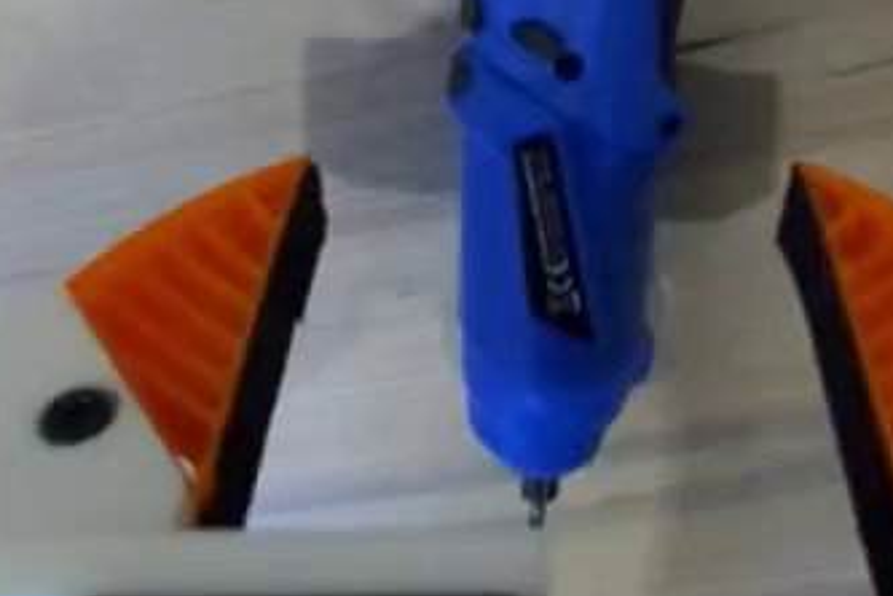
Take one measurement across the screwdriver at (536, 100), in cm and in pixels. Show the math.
True span: about 5.1 cm
Edge pixels: (451, 100), (674, 100)
Span in the image = 674 - 451 = 223 px
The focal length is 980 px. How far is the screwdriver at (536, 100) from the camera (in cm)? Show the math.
Depth = focal length * true span / span in the image = 980 * 5.1 / 223 = 22.4 cm
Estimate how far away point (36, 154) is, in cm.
27.2
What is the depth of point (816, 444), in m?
0.290
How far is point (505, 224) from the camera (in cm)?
22.6
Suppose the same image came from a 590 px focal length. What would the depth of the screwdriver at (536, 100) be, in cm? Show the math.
Depth = focal length * true span / span in the image = 590 * 5.1 / 223 = 13.5 cm
